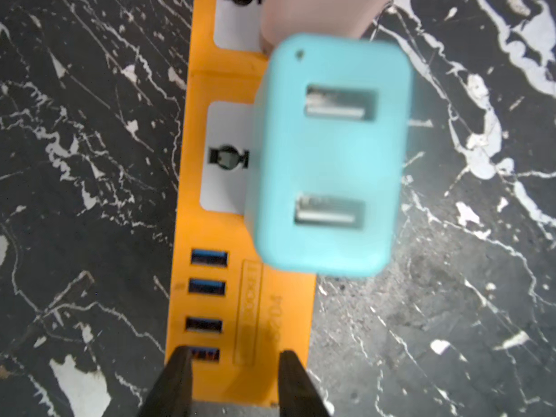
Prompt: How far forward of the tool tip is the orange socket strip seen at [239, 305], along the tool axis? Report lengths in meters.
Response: 0.006

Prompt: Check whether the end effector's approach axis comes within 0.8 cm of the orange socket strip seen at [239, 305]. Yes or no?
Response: No.

